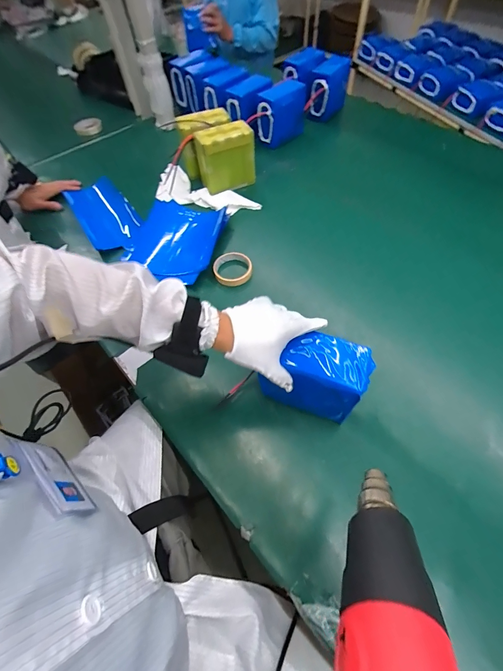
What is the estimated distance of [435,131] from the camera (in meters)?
0.908

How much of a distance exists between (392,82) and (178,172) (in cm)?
118.9

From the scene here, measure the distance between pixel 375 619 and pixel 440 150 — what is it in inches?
43.05

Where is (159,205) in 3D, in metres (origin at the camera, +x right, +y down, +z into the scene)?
(-0.250, -0.359, 0.827)

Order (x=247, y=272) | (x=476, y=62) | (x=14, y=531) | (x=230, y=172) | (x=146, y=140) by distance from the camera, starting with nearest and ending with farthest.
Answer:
(x=14, y=531)
(x=247, y=272)
(x=230, y=172)
(x=146, y=140)
(x=476, y=62)

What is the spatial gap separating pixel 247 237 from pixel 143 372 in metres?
0.470

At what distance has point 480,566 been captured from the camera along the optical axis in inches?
16.79

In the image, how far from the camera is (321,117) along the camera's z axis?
3.288ft

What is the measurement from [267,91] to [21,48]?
4.805 feet

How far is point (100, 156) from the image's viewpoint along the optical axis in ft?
3.246

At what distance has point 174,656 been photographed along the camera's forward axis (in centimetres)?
31.8

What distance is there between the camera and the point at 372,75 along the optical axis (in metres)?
1.400

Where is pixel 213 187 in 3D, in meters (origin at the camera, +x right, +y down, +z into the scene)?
(-0.110, -0.437, 0.881)

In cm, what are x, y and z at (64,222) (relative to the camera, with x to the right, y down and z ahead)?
(-51.9, -31.7, 84.9)

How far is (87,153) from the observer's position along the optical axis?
977 mm

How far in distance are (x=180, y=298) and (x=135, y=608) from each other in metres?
0.304

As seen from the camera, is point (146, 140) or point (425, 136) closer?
point (425, 136)

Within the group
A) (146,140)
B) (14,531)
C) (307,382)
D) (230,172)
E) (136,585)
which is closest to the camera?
(14,531)

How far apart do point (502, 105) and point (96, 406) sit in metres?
1.821

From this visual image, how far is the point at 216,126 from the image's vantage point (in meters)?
0.771

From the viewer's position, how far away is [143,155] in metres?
0.977

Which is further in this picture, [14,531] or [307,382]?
[307,382]

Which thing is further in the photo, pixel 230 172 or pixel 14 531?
pixel 230 172
